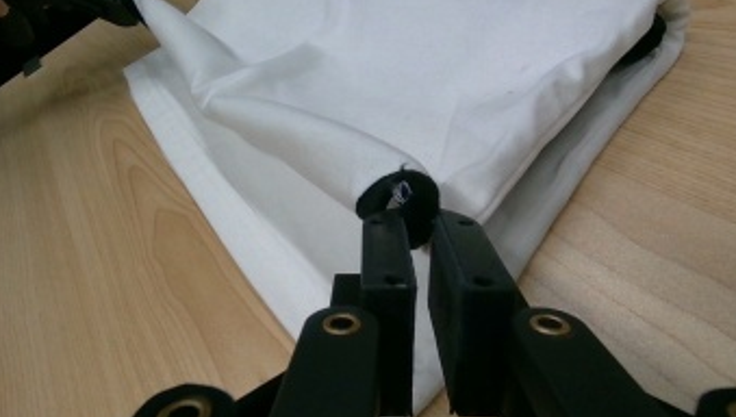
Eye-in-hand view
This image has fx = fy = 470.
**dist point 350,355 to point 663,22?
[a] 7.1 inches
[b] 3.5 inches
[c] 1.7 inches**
[a]

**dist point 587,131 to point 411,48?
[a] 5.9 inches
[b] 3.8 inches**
[b]

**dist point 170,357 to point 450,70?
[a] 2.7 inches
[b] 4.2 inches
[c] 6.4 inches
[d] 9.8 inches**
[c]

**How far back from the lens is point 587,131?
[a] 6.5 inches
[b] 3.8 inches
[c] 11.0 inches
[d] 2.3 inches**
[a]

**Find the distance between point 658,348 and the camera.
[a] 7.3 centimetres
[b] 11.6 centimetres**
[b]

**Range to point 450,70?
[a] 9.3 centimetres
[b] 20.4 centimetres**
[b]

